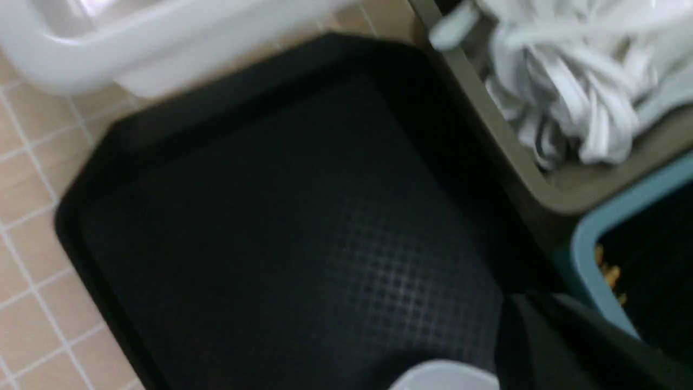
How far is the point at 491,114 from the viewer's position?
333 millimetres

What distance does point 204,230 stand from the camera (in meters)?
0.37

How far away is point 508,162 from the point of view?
0.33m

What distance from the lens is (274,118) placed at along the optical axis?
39.2 centimetres

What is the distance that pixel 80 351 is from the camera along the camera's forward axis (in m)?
0.35

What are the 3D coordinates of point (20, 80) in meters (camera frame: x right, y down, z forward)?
(-0.252, -0.093, 0.370)

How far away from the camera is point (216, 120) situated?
363 millimetres

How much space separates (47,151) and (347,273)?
242 mm

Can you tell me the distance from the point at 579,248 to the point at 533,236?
86 millimetres

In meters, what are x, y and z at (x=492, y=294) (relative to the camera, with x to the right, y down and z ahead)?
(0.112, 0.074, 0.403)

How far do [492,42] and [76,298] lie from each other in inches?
13.71

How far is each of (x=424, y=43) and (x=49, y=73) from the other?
26.9 cm

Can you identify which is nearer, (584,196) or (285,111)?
(584,196)

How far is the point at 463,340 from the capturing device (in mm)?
394

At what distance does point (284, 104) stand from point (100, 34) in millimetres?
164

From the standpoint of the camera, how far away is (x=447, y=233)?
40.4cm

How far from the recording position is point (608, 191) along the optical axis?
0.34m

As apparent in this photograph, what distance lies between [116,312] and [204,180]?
113mm

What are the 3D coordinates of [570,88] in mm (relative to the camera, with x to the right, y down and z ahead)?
(147, -79, 337)

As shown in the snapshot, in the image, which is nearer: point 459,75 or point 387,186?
point 459,75
